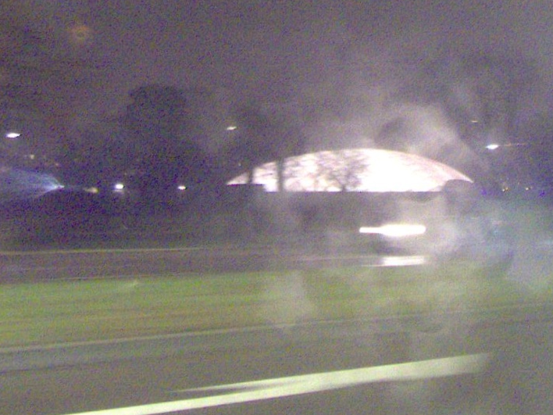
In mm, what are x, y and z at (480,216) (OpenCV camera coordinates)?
(6141, 279, 22557)

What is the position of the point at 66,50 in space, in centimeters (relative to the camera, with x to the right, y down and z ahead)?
(-538, -393, 2058)

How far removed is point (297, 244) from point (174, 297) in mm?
14368

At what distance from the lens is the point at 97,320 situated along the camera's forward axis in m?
7.22

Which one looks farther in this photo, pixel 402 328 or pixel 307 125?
pixel 307 125

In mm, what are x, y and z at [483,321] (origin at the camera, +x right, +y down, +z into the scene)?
(2244, 1193, 8182)

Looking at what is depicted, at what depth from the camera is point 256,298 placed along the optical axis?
845cm

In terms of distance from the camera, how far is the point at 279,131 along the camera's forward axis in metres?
24.3

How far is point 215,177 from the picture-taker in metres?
72.0

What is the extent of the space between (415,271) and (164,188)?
59054mm

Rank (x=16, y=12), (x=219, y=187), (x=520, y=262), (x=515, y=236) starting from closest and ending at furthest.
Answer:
(x=520, y=262) < (x=16, y=12) < (x=515, y=236) < (x=219, y=187)

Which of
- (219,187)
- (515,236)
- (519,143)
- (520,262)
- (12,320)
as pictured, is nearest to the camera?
(12,320)

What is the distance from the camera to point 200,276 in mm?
10664

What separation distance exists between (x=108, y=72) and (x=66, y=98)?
4.20 feet

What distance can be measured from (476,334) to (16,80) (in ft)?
54.7

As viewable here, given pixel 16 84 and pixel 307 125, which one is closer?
pixel 16 84

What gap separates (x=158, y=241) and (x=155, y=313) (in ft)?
55.4

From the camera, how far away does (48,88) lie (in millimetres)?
20513

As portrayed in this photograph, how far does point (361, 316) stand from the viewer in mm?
7772

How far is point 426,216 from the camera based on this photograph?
72.8ft

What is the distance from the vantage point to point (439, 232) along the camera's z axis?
2200 cm

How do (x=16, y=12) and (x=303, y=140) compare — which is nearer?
(x=16, y=12)

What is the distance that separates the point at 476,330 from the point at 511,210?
52.7ft
